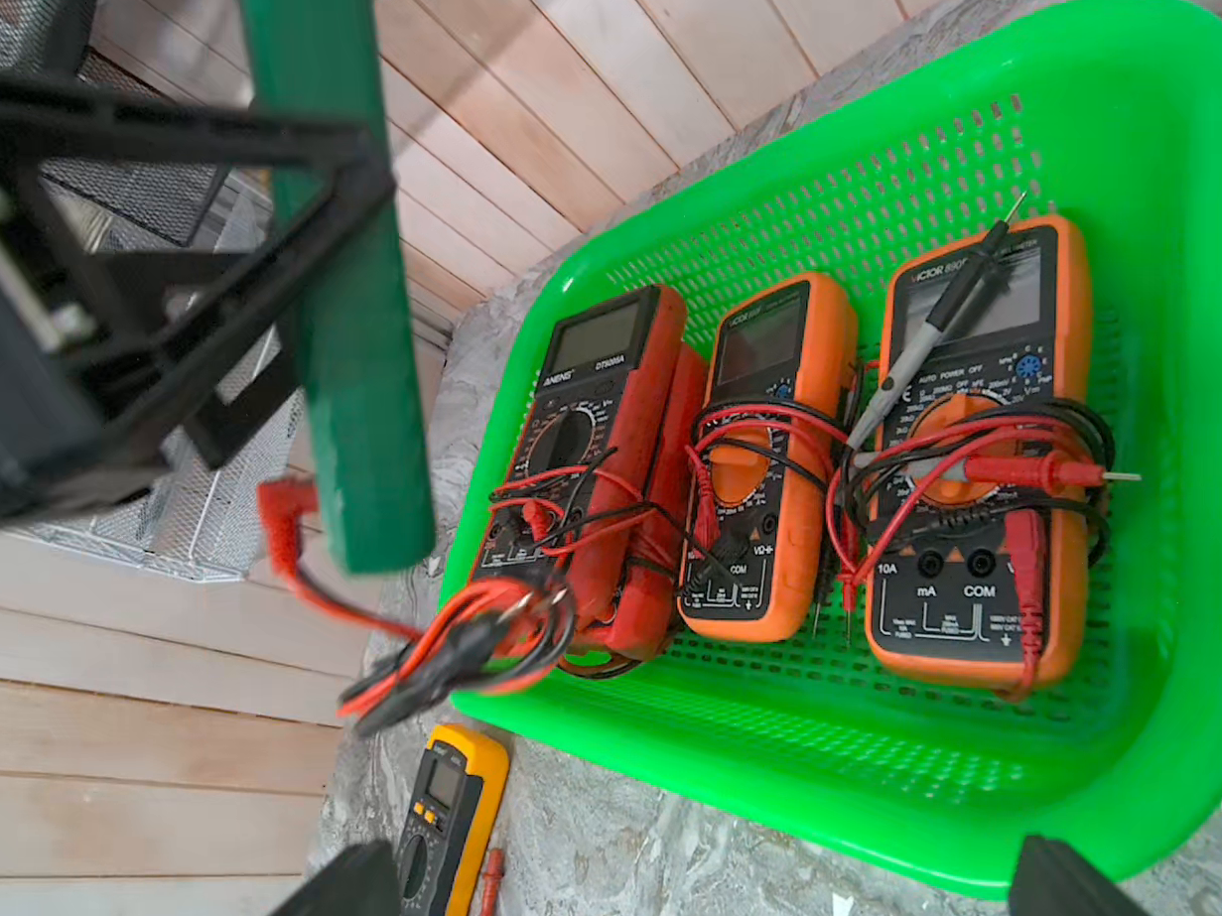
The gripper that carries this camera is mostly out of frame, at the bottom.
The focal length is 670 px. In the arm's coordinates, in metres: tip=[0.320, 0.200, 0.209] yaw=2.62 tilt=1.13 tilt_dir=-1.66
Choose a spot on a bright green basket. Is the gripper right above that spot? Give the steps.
Bright green basket: at (1102, 103)
Spot straight below the gripper: (991, 888)
Gap right in the picture ≈ 0.077 m
Gap up in the picture ≈ 0.228 m
Picture right, in the arm's axes = (cos(yaw), sin(yaw)) = (cos(2.62), sin(2.62)) = (-0.867, 0.498)
Picture up, in the arm's axes = (-sin(yaw), cos(yaw)) = (-0.498, -0.867)
Move = gap right × picture right + gap up × picture up = 0.077 × (-0.867, 0.498) + 0.228 × (-0.498, -0.867) = (-0.180, -0.159) m
New position = tip + move = (0.320, 0.200) + (-0.180, -0.159) = (0.140, 0.041) m
Length of the move = √((-0.180)² + (-0.159)²) = 0.240 m
Lined up (within 0.02 m)? 0.240 ≥ 0.02, so no
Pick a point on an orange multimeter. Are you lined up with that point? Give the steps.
Orange multimeter: at (784, 339)
Spot straight below the gripper: (991, 888)
Gap right in the picture ≈ -0.076 m
Gap up in the picture ≈ 0.229 m
Picture right, in the arm's axes = (cos(yaw), sin(yaw)) = (cos(2.62), sin(2.62)) = (-0.867, 0.498)
Picture up, in the arm's axes = (-sin(yaw), cos(yaw)) = (-0.498, -0.867)
Move = gap right × picture right + gap up × picture up = -0.076 × (-0.867, 0.498) + 0.229 × (-0.498, -0.867) = (-0.048, -0.236) m
New position = tip + move = (0.320, 0.200) + (-0.048, -0.236) = (0.272, -0.036) m
Length of the move = √((-0.048)² + (-0.236)²) = 0.241 m
Lined up (within 0.02 m)? 0.241 ≥ 0.02, so no
